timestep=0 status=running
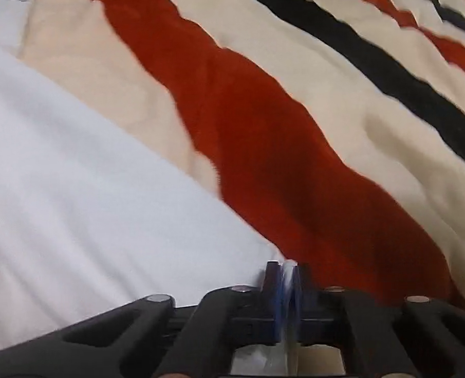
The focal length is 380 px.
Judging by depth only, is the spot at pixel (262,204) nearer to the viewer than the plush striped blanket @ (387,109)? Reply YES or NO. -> YES.
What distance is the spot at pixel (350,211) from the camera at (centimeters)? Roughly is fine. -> 21 cm.
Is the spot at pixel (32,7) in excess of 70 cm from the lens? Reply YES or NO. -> NO.
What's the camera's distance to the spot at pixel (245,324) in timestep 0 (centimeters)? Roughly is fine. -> 10 cm.
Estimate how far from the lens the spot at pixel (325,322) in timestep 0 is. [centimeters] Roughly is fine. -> 10 cm.
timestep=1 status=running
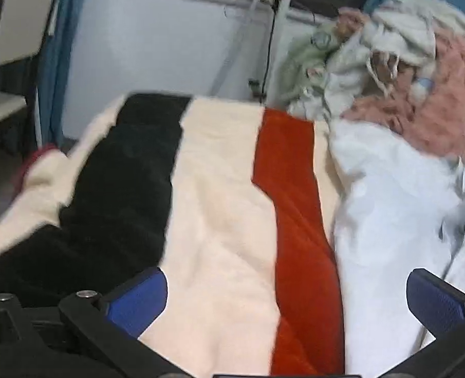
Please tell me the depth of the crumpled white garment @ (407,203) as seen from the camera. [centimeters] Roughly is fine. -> 44 cm.
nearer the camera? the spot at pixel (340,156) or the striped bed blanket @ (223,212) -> The striped bed blanket @ (223,212).
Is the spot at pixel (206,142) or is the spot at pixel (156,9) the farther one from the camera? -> The spot at pixel (156,9).
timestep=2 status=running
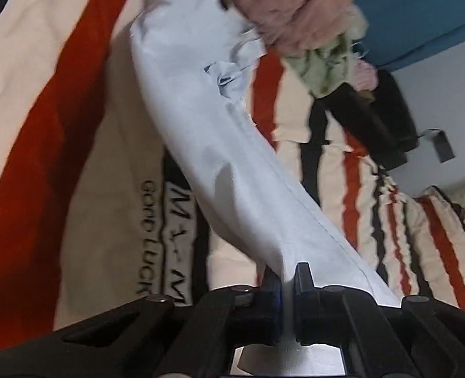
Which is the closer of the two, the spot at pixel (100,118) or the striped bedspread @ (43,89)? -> The striped bedspread @ (43,89).
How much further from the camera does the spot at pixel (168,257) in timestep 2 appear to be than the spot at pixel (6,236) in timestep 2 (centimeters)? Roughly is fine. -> 15 cm.
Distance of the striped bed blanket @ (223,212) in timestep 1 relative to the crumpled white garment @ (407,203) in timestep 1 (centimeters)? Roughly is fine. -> 24 cm.
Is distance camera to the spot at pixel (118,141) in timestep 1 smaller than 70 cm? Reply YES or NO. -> YES.
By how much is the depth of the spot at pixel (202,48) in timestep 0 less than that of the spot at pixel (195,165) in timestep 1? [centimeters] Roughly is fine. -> 12 cm.
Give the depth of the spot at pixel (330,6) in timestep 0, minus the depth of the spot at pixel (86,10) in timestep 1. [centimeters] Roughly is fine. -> -112 cm.
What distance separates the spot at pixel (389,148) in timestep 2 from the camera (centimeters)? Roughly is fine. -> 181 cm.
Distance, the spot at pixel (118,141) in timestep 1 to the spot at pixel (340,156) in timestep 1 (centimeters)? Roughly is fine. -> 29 cm.
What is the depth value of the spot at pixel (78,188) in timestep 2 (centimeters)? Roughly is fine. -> 35 cm.
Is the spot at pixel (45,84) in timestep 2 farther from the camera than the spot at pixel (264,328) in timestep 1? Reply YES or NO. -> YES.
